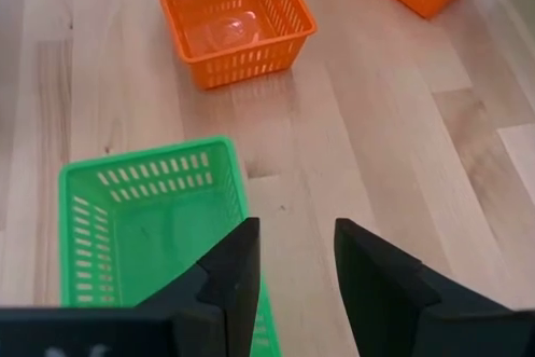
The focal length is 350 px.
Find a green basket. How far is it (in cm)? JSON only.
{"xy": [154, 202], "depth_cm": 27.7}
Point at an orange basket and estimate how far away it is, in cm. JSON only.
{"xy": [242, 24], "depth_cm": 35.4}
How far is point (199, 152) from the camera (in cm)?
24.4
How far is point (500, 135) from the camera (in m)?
0.314
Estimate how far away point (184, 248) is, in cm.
26.5
